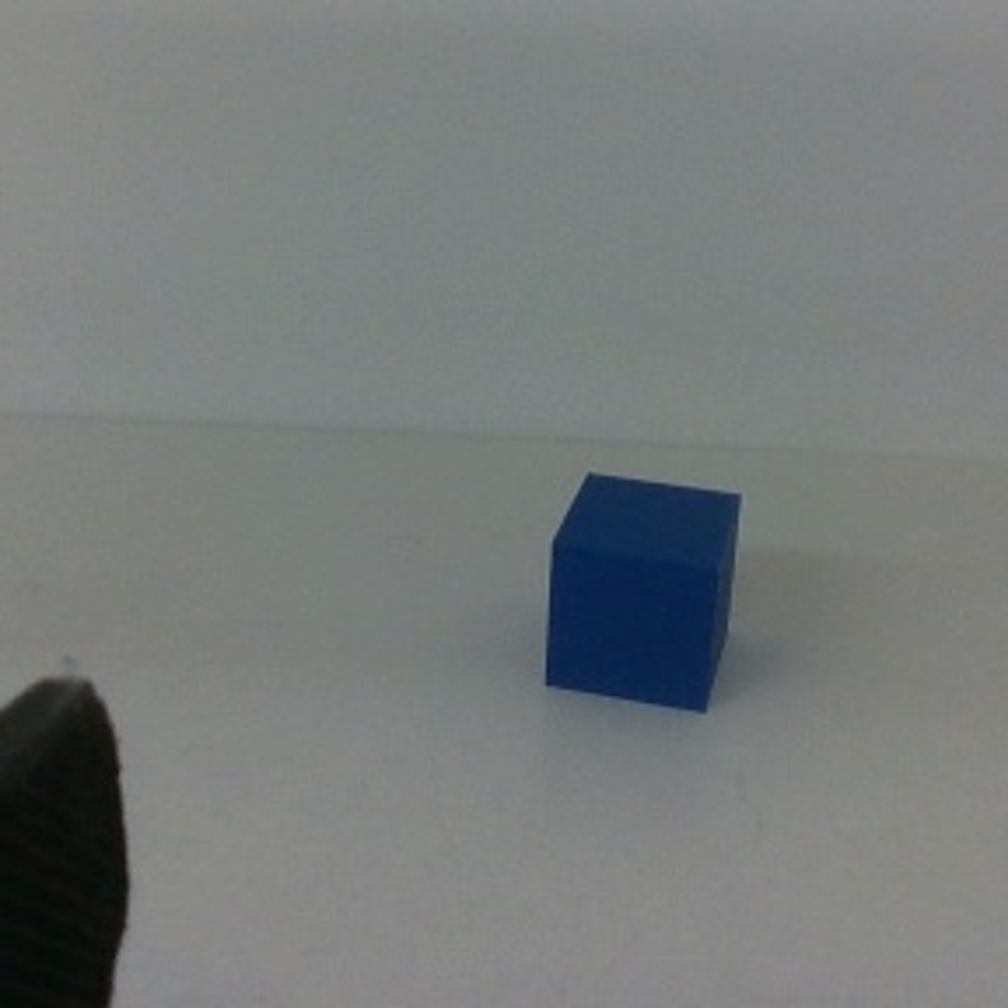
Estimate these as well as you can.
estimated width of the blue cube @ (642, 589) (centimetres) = 5.3
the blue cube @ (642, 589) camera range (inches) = 18.1
